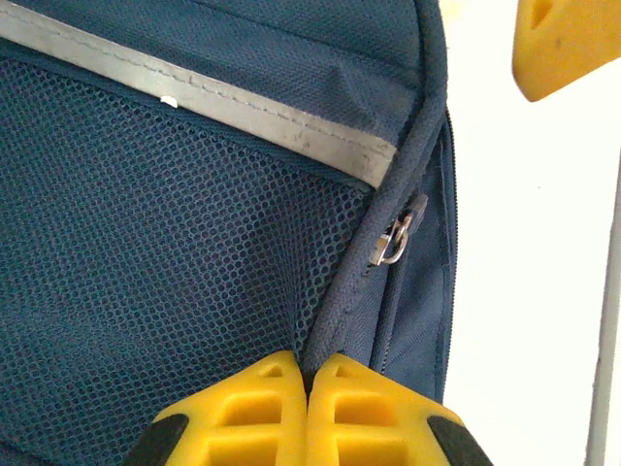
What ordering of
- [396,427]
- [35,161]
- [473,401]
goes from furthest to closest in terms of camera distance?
1. [473,401]
2. [35,161]
3. [396,427]

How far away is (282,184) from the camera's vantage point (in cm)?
9.4

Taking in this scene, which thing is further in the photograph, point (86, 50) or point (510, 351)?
point (510, 351)

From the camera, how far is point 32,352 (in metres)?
0.104

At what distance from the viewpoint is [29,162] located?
109 mm

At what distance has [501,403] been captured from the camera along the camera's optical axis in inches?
8.86

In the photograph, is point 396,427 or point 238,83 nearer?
point 396,427

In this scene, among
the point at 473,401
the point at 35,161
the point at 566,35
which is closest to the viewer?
the point at 566,35

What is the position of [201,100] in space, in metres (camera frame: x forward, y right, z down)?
(0.095, -0.026, -0.034)

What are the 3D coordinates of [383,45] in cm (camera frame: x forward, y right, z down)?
(8.6, 1.8, -4.3)

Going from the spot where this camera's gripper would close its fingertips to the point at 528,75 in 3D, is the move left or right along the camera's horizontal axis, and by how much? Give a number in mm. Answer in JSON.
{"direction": "right", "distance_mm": 54}

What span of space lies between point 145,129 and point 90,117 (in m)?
0.017

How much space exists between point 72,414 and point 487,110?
0.277 metres

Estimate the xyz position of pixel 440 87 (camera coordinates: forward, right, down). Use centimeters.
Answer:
(8.2, 2.9, -3.2)

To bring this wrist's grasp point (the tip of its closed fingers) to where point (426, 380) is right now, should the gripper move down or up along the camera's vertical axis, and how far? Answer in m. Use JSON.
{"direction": "down", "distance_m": 0.034}

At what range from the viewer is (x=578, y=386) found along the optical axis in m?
0.238

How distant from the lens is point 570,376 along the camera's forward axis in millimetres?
238

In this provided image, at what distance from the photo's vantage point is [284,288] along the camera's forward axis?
94 millimetres

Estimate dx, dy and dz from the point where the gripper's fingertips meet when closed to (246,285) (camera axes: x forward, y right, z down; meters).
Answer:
(0.005, -0.016, -0.021)

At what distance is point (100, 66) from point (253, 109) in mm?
46

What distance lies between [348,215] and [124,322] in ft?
0.223

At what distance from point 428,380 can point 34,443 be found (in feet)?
0.505

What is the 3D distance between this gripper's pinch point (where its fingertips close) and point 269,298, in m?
0.021

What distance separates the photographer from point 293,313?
3.50 inches

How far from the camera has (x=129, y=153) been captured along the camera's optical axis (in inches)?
4.10

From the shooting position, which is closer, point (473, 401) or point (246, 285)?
point (246, 285)
